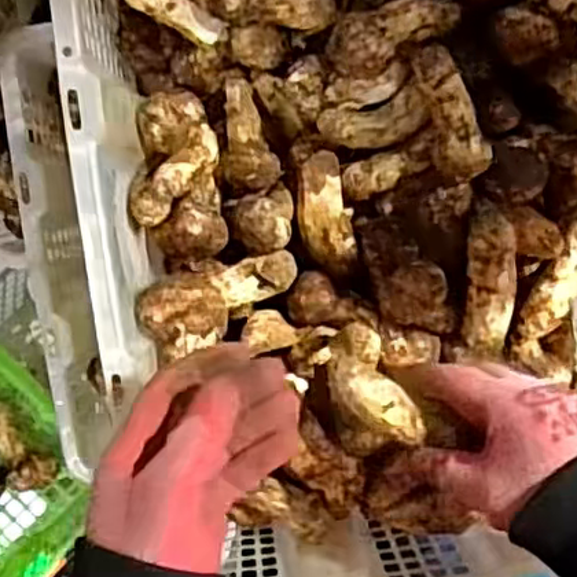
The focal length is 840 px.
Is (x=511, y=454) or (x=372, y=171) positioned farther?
(x=372, y=171)

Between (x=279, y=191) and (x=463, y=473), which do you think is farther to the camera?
(x=279, y=191)

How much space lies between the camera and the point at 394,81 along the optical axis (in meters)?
0.541

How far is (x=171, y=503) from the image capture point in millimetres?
346

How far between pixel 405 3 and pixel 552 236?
6.83 inches

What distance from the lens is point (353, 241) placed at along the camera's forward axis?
55.4 cm

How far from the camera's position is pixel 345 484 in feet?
1.818

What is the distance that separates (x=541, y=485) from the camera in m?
0.400

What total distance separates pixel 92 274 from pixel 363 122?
19.3 cm

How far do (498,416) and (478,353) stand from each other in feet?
0.477

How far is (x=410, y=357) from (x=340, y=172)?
0.429ft

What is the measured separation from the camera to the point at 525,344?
0.554 meters

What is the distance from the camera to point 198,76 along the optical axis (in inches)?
22.22

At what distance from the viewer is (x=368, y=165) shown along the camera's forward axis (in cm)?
55.1

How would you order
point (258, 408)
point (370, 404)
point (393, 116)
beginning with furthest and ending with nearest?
point (393, 116), point (370, 404), point (258, 408)

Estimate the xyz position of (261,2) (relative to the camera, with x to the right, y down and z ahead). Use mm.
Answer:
(-16, -174, 519)

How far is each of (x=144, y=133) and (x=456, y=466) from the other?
296mm

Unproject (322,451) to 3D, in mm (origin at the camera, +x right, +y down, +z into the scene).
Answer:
(22, 106, 542)

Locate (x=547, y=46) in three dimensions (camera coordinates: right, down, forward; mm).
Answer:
(160, -149, 521)

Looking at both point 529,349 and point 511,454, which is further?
point 529,349

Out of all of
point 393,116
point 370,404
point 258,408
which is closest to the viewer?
point 258,408

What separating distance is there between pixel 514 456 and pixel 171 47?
345 mm

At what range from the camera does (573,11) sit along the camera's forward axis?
0.538 metres
